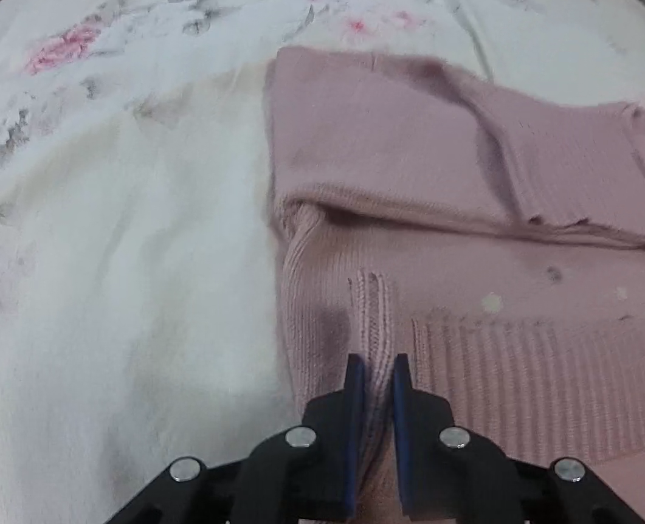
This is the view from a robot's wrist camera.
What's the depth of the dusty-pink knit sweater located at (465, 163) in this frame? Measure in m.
0.216 m

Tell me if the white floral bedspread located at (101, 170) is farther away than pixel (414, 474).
yes

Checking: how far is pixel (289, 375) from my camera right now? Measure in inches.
5.9 in

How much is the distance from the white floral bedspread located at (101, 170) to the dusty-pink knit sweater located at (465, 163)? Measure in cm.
22.7 cm

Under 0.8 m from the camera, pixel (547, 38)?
yes

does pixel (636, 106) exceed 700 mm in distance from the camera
no

